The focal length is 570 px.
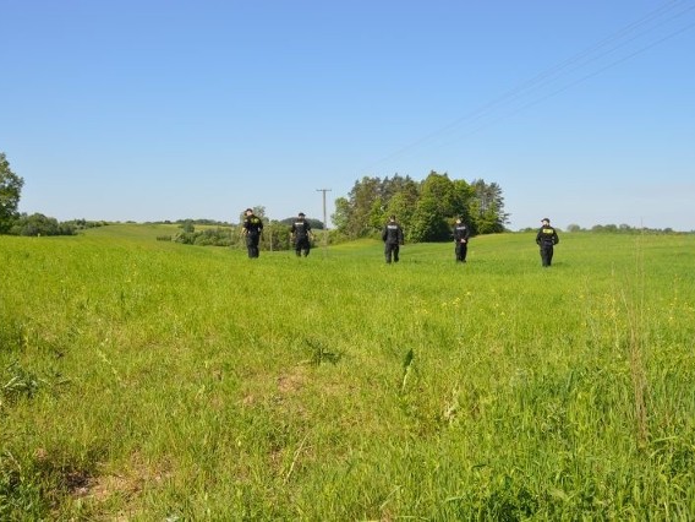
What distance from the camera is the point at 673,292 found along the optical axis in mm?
13815

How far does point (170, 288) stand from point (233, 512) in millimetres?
8172

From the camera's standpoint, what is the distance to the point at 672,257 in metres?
33.7

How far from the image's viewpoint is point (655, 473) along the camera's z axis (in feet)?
11.2

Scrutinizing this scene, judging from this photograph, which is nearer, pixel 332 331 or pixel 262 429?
pixel 262 429

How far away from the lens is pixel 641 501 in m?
3.16

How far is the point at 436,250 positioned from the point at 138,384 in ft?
200

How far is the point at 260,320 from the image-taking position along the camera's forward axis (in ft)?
28.7

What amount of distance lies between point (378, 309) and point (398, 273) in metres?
7.27

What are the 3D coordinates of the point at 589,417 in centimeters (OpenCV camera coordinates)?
(185, 119, 433)

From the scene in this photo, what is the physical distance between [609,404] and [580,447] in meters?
1.17

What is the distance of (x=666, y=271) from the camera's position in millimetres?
22039

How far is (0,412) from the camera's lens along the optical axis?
5105mm

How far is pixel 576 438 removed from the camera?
13.3 feet

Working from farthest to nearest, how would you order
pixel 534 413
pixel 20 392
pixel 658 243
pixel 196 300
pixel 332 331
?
pixel 658 243, pixel 196 300, pixel 332 331, pixel 20 392, pixel 534 413

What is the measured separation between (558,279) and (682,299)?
4630 millimetres

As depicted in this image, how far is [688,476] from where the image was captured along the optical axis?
3257mm

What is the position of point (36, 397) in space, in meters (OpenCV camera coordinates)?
(-2.95, 1.29, 5.50)

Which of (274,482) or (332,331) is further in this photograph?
(332,331)

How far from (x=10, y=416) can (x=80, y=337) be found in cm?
274

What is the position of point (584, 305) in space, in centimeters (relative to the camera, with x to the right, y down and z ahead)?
(406, 77, 973)

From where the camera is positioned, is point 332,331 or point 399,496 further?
point 332,331

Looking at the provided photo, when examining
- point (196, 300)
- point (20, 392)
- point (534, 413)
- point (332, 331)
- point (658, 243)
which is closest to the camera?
point (534, 413)
